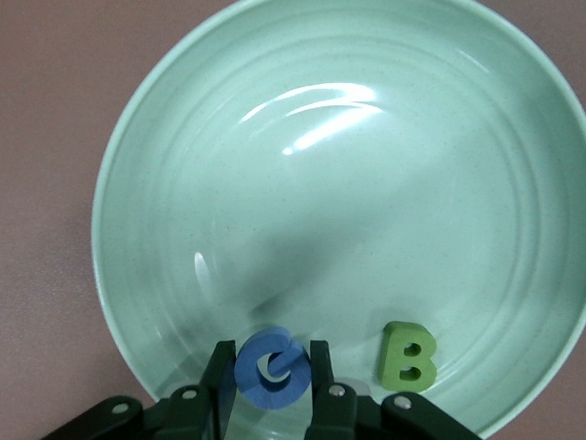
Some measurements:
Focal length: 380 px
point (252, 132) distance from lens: 15.8cm.
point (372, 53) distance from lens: 15.1cm.
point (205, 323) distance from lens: 17.0cm.
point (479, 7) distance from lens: 12.8cm.
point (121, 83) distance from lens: 15.8cm.
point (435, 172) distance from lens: 16.3cm.
